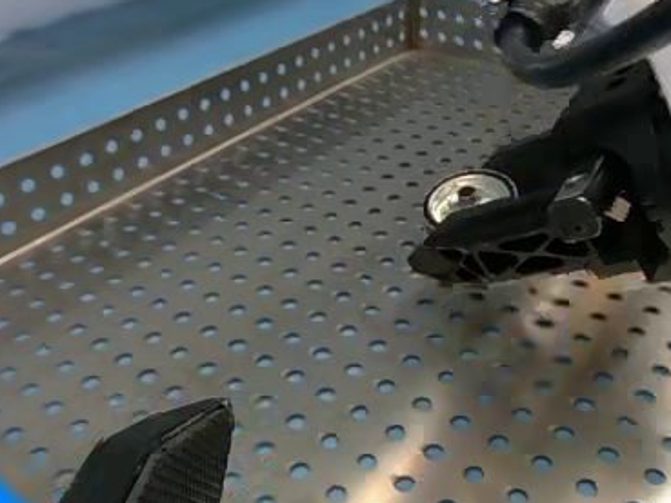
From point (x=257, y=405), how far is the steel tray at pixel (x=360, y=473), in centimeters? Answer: 4.8
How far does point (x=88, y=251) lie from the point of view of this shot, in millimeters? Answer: 337
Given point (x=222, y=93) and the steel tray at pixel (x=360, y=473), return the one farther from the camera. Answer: point (x=222, y=93)
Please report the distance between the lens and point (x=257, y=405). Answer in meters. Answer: 0.250
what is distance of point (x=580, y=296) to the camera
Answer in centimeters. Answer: 28.2
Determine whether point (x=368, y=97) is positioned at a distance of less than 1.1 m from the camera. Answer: yes
